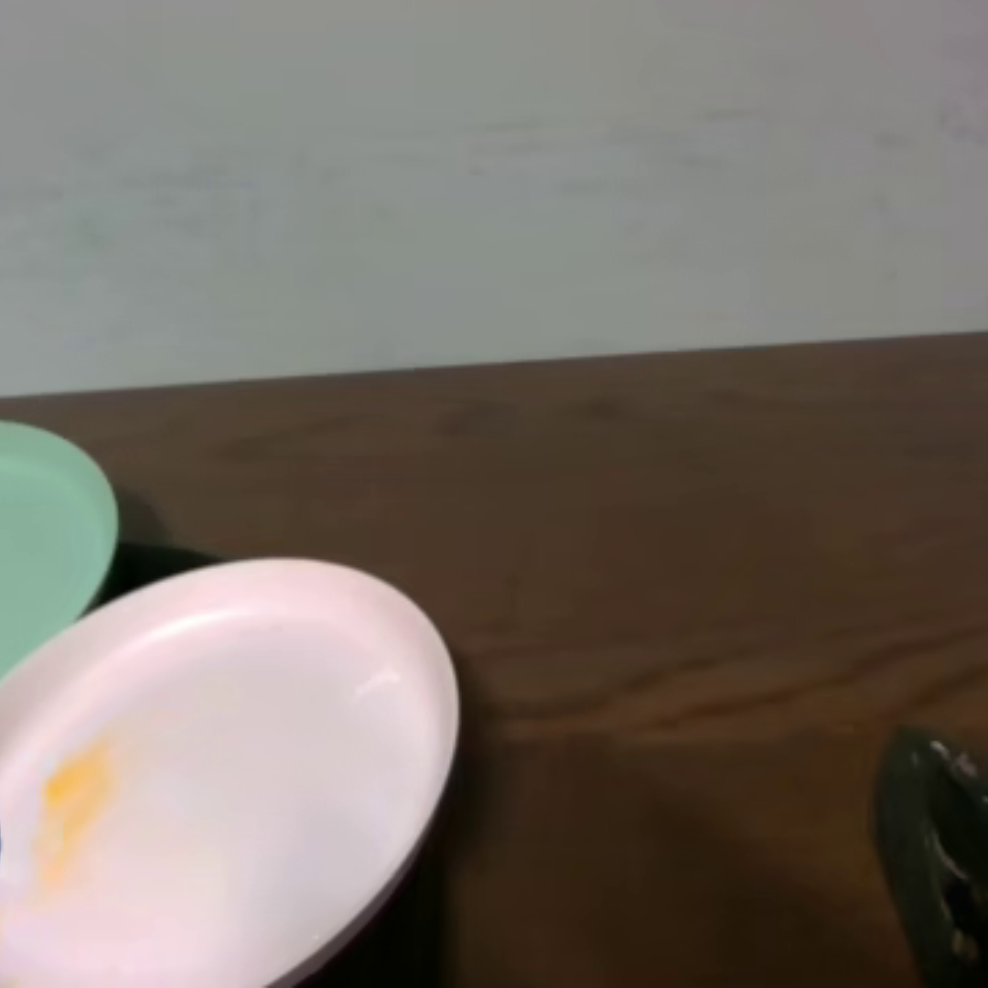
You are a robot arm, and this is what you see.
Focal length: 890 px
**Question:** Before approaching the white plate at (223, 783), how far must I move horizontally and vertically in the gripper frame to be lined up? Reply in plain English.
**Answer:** You'd move 2.5 inches left and 5.7 inches down.

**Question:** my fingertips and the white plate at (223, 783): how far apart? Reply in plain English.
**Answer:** The white plate at (223, 783) is 8.8 inches away.

